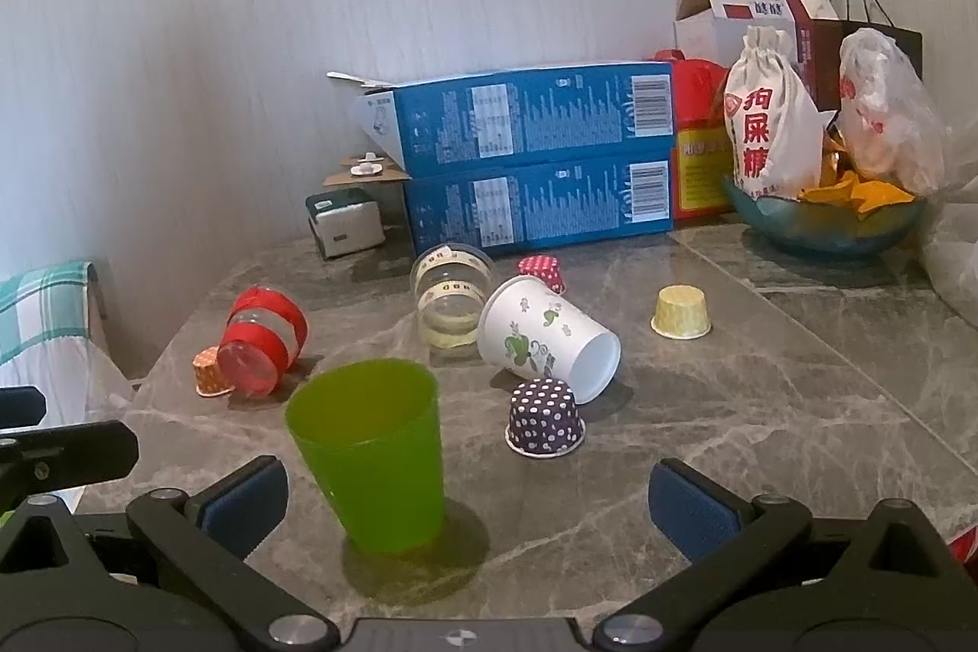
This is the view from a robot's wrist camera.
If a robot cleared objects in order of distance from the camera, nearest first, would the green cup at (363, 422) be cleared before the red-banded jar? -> yes
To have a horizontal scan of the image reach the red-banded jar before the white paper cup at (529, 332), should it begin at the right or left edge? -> left
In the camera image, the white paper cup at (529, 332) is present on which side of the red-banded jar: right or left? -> right
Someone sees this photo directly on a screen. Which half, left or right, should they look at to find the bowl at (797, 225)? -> right
